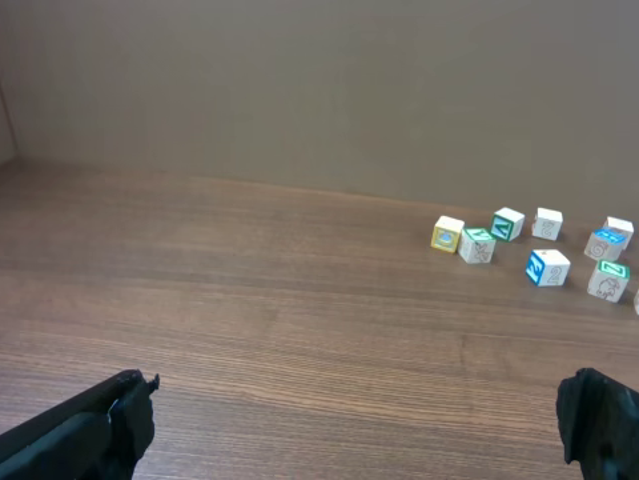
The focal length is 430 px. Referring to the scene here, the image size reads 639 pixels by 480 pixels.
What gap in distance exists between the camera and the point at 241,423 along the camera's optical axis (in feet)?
0.952

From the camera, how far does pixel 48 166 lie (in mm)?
660

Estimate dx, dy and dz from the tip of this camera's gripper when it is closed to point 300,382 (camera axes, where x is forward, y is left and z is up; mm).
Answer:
(227, 22, -71)

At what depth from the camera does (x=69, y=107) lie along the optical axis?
0.642 m

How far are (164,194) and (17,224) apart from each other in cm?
16.1

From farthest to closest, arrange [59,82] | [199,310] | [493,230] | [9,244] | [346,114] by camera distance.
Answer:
1. [59,82]
2. [346,114]
3. [493,230]
4. [9,244]
5. [199,310]

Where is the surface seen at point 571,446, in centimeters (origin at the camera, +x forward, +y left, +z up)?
(9.0, -5.6, -4.6)

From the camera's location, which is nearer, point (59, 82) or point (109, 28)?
point (109, 28)

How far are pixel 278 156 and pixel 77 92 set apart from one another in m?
0.289

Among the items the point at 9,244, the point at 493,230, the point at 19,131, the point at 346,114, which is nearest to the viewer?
the point at 9,244

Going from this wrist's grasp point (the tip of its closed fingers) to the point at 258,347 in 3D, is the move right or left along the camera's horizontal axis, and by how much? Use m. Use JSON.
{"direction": "left", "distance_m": 0.056}

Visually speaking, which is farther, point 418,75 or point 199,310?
point 418,75

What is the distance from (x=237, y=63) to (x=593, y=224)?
537mm

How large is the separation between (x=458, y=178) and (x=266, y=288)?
0.330 metres

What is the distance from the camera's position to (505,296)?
42.3 cm

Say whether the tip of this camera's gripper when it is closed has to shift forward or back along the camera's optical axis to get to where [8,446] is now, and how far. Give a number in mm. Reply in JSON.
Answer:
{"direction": "back", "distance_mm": 28}

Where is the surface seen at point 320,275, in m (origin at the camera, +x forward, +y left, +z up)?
(0.443, -0.001, -0.036)

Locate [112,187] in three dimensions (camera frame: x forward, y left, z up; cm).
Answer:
(60.3, 27.4, 7.0)

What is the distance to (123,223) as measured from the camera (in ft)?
1.704

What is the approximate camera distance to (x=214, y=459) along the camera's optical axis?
0.268 meters

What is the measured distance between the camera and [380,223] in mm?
552

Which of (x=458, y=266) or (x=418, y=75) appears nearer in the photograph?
(x=458, y=266)

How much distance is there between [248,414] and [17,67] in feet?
1.978

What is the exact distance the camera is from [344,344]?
357mm

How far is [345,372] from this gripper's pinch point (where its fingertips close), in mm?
245

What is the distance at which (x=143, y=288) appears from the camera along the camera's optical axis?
412mm

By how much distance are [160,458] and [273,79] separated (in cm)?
46.0
